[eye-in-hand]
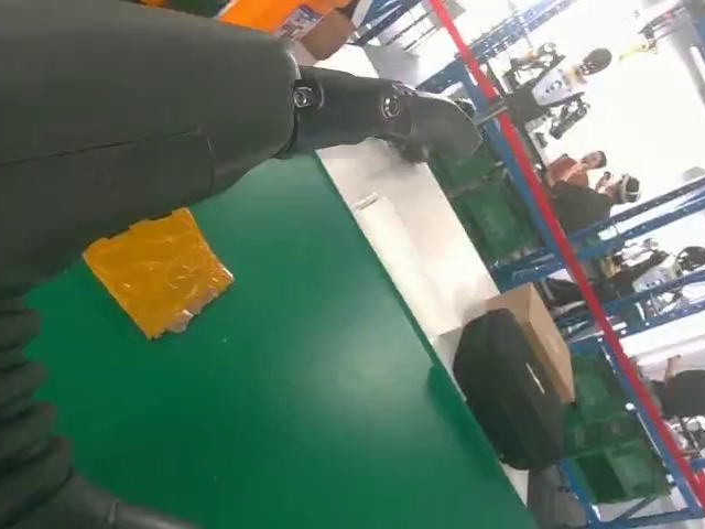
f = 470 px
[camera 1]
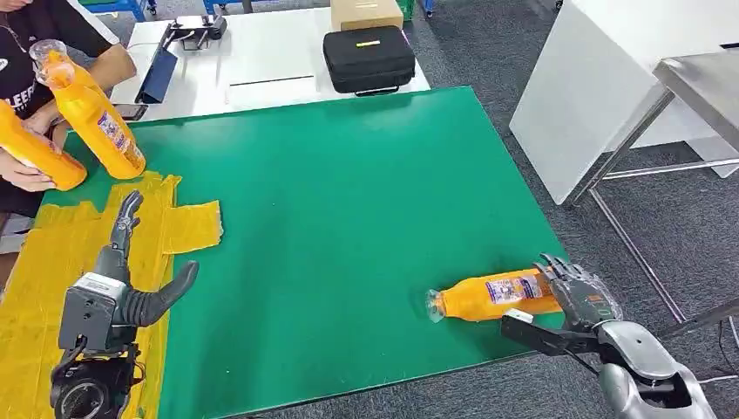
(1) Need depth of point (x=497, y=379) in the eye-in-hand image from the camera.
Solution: Around 0.80 m.
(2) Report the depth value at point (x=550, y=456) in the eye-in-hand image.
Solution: Around 0.81 m.
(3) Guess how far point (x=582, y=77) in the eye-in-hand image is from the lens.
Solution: Around 3.00 m.
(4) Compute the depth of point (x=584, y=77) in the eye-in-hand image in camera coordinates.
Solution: Around 3.00 m.
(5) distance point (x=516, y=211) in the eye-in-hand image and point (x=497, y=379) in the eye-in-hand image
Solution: Around 1.61 m.
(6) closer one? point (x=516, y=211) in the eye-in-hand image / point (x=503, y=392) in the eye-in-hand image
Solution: Point (x=503, y=392) in the eye-in-hand image.
